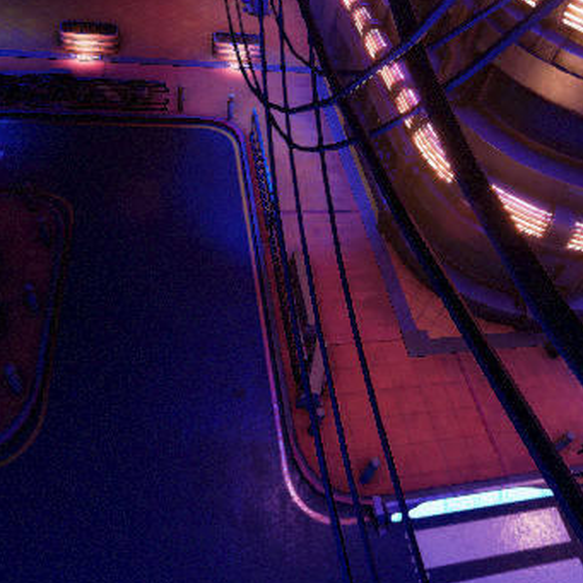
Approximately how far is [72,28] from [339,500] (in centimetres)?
1994

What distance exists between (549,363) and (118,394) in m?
11.6

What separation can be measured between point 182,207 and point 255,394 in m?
6.72

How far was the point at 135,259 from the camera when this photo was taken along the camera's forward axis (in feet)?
52.4

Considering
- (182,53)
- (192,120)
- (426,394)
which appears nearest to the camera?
(426,394)

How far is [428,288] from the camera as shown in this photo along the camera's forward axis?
1668 cm

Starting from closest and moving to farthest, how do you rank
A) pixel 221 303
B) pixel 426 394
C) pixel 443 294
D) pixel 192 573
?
pixel 443 294 → pixel 192 573 → pixel 426 394 → pixel 221 303

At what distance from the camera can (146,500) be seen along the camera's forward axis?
485 inches

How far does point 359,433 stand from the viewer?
1367 centimetres

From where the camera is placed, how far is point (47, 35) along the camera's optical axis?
21.9 m

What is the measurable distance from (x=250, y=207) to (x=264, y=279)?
304 cm

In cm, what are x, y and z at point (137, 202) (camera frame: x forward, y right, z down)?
(1727, -487, -292)

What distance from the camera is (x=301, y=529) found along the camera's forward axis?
1244 cm

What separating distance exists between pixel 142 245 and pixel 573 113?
12.0 metres

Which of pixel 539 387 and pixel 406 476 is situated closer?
pixel 406 476

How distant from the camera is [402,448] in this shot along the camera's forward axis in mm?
13602

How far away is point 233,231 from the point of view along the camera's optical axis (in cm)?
1716

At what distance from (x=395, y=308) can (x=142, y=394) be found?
7236 millimetres

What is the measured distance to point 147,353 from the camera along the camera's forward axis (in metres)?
14.3

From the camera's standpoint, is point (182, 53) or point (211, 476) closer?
point (211, 476)

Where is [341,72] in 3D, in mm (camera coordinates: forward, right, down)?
(3559, 340, -1511)

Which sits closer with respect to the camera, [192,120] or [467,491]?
[467,491]

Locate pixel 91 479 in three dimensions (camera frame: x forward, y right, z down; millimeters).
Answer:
(12396, -4187, 3820)
